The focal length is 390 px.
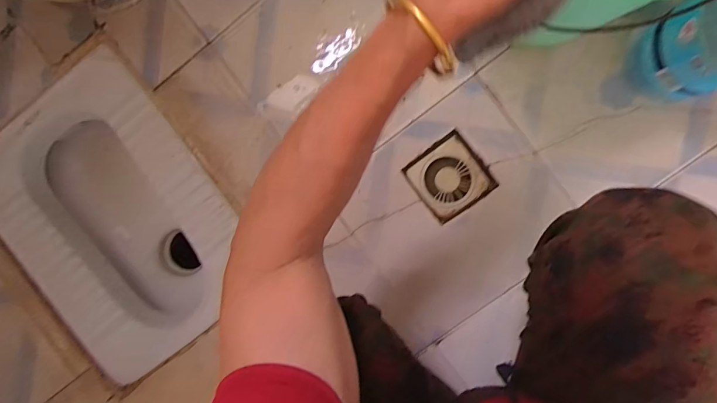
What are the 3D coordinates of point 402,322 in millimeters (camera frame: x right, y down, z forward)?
(72, 197, 638)

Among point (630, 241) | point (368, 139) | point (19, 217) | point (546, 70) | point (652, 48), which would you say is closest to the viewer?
point (368, 139)

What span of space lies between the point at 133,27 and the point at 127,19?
15mm

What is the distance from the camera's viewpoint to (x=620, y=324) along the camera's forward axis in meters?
0.283

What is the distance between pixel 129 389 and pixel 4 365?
0.744 feet

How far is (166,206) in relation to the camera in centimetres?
69.7

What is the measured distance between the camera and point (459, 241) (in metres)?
0.626

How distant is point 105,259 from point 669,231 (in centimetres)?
78.9

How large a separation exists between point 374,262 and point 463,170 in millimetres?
204

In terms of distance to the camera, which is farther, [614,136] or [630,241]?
[614,136]

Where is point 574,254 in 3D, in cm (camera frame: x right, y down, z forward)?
(16.3, 4.0, 29.6)

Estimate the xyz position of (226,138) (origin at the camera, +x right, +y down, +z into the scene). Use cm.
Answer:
(-21.8, -10.4, 65.1)

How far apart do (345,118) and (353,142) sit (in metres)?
0.014

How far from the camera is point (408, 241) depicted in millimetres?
633

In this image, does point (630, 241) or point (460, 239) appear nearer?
point (630, 241)

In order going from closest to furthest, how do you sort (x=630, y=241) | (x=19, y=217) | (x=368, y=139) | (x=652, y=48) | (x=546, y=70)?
(x=368, y=139) < (x=630, y=241) < (x=652, y=48) < (x=546, y=70) < (x=19, y=217)

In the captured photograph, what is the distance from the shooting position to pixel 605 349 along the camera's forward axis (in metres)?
0.296

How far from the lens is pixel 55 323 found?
27.56 inches

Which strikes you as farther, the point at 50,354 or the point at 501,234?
the point at 50,354

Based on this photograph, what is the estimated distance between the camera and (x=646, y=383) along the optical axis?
0.294 m

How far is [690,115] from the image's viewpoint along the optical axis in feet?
1.900

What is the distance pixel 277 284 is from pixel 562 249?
8.55 inches

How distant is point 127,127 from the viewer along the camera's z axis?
0.640 m
